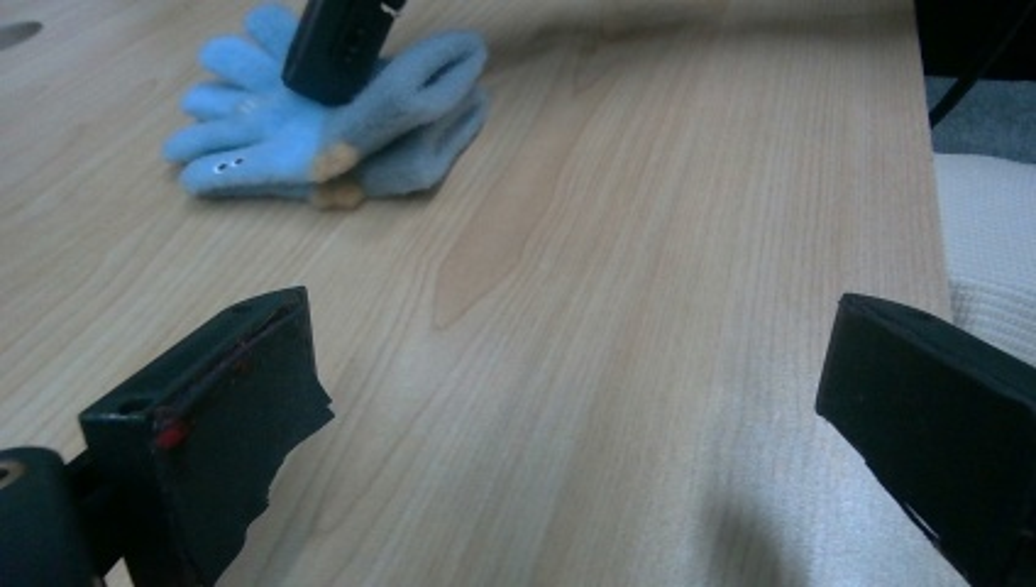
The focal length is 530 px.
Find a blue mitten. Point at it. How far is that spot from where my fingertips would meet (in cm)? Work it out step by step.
Where the fingertips would meet: at (563, 329), depth ≈ 11.4 cm
Blue mitten: at (272, 143), depth ≈ 19.0 cm
Ahead = object depth - fingertip depth = 19.0 - 11.4 = 7.6 cm
Right of the fingertips ≈ -9.8 cm
Down from the fingertips ≈ -6.2 cm
Straight-line distance = √(ahead² + right² + down²) = √(7.6² + (-9.8)² + (-6.2)²) = 13.9 cm
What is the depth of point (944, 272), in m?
0.146
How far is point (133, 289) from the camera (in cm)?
17.4
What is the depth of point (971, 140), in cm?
97.6
